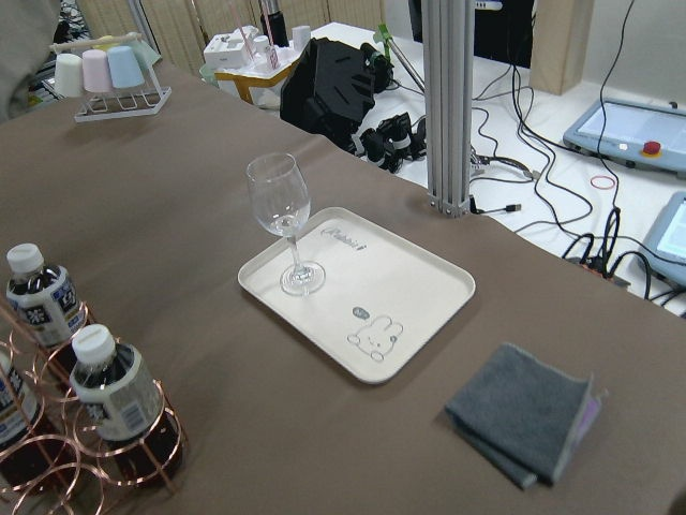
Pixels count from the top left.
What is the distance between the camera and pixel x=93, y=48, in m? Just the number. 1.210
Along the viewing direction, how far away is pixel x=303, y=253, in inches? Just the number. 30.9
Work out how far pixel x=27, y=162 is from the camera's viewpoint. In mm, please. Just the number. 1172
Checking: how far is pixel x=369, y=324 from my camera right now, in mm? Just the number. 662
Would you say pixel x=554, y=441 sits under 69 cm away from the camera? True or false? true
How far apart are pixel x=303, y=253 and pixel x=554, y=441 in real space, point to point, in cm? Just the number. 43.9
